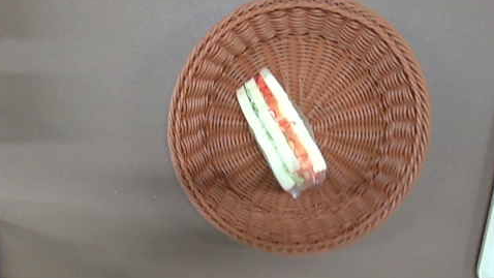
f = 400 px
Photographed from the same distance, which would take up more pixels in the image, the round reddish-brown basket at (x=208, y=197) or the sandwich? Answer: The round reddish-brown basket
Would the round reddish-brown basket at (x=208, y=197) slide through a gap that the sandwich only barely fits through? Answer: No
